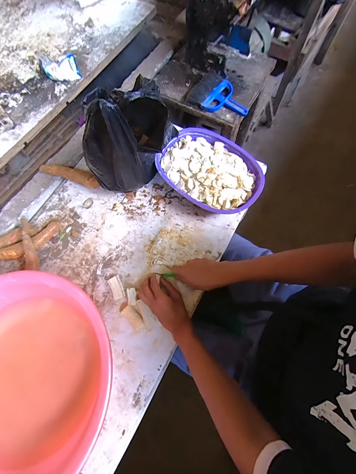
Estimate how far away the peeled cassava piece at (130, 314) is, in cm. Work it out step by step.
Edge pixels: (121, 304), (142, 328)
Physical span across the line of sight ~ 7.8 cm
Span in pixels = sqrt((142 - 121)**2 + (328 - 304)**2) = 32 px
Focal length ~ 210 px
Distance from the camera = focal length * physical span / span in pixels = 210 * 7.8 / 32 = 51.2 cm
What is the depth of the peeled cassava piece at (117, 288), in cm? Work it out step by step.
Edge pixels: (112, 277), (121, 298)
Physical span across the line of sight ~ 6.0 cm
Span in pixels = sqrt((121 - 112)**2 + (298 - 277)**2) = 23 px
Distance from the camera = focal length * physical span / span in pixels = 210 * 6.0 / 23 = 54.8 cm
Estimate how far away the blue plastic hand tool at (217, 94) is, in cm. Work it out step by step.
Edge pixels: (194, 85), (248, 112)
Physical span across the line of sight ~ 20.4 cm
Span in pixels = sqrt((248 - 194)**2 + (112 - 85)**2) = 60 px
Distance from the camera = focal length * physical span / span in pixels = 210 * 20.4 / 60 = 71.4 cm
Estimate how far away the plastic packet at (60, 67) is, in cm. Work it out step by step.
Edge pixels: (41, 67), (78, 67)
Physical span across the line of sight ~ 13.2 cm
Span in pixels = 78 - 41 = 37 px
Distance from the camera = focal length * physical span / span in pixels = 210 * 13.2 / 37 = 74.9 cm
